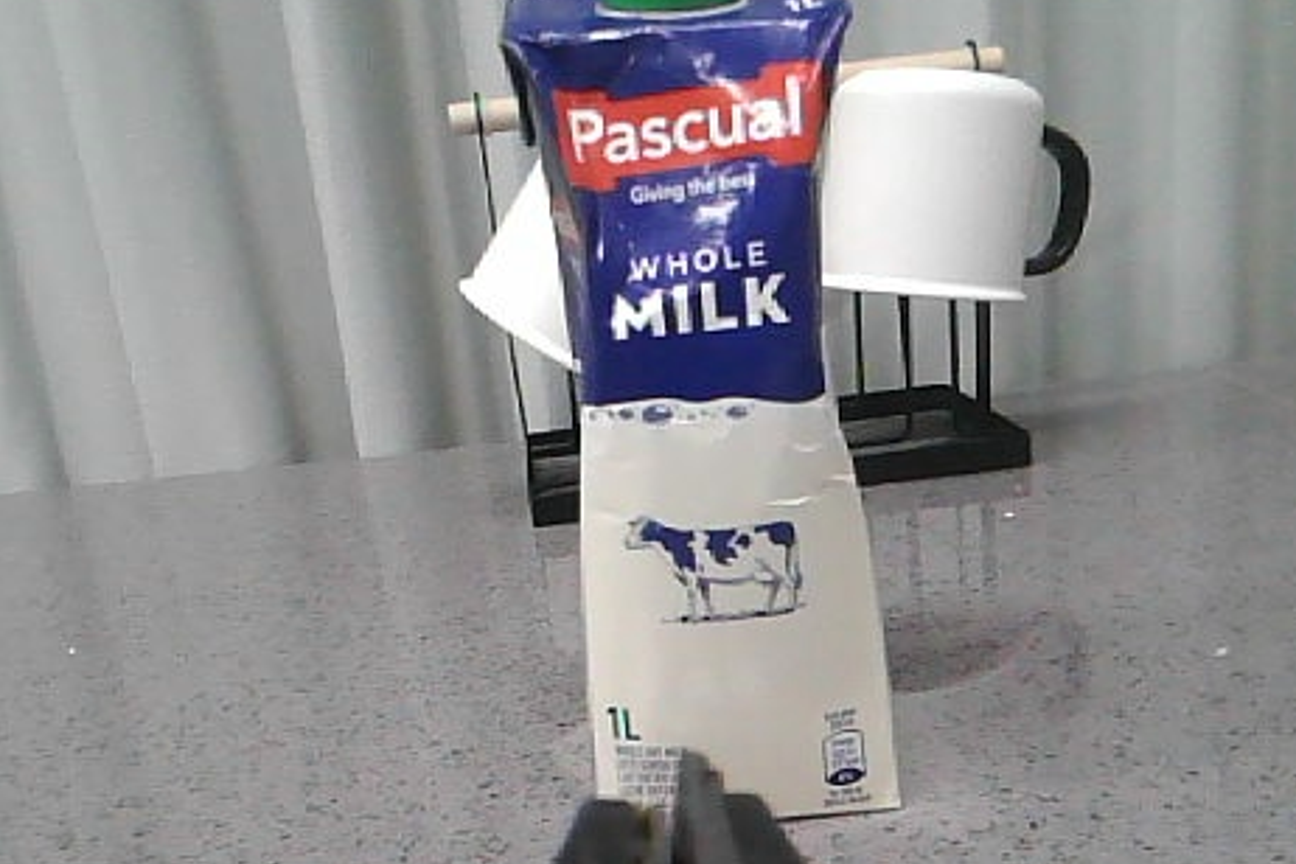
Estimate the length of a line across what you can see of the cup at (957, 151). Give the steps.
Physical size ≈ 8.5 cm
Endpoints: (947, 295), (963, 71)
Apparent size = sqrt((963 - 947)^2 + (295 - 71)^2) = 225 px
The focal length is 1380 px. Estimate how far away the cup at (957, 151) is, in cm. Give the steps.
Distance = focal length * physical size / apparent size = 1380 * 8.5 / 225 = 52.1 cm
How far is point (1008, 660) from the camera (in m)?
0.423
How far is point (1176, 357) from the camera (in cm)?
79.3
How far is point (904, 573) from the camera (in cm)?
50.9
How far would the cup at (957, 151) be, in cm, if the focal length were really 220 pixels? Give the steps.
Distance = focal length * physical size / apparent size = 220 * 8.5 / 225 = 8.3 cm
